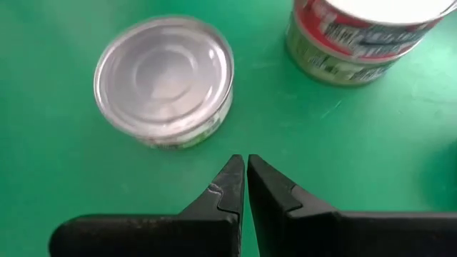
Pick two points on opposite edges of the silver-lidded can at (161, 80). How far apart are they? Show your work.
Actual size: about 8.1 cm
Endpoints: (94, 77), (231, 85)
Apparent size = sqrt((231 - 94)^2 + (85 - 77)^2) = 137 px
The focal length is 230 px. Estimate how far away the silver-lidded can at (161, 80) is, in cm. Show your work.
Distance = focal length * actual size / apparent size = 230 * 8.1 / 137 = 13.6 cm
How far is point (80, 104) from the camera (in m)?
0.173
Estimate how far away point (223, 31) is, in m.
0.191
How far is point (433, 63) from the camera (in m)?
0.173
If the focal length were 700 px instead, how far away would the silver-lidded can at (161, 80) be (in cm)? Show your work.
Distance = focal length * actual size / apparent size = 700 * 8.1 / 137 = 41.4 cm
